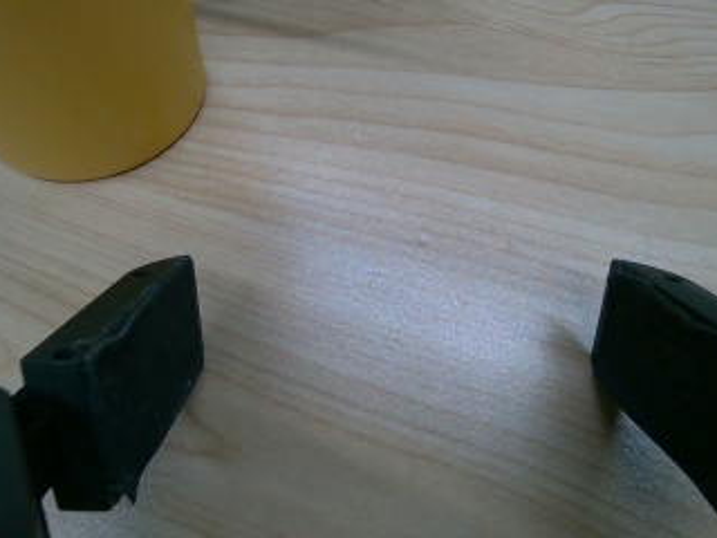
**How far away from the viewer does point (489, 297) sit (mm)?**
Roughly 108 mm from the viewpoint.

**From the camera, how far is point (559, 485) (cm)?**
9.0 cm.

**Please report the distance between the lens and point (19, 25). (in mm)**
Its depth is about 82 mm.

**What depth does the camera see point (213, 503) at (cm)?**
I'd say 8.9 cm.

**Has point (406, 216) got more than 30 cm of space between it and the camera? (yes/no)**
No.

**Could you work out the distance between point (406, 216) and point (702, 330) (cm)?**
Just about 6.5 cm.

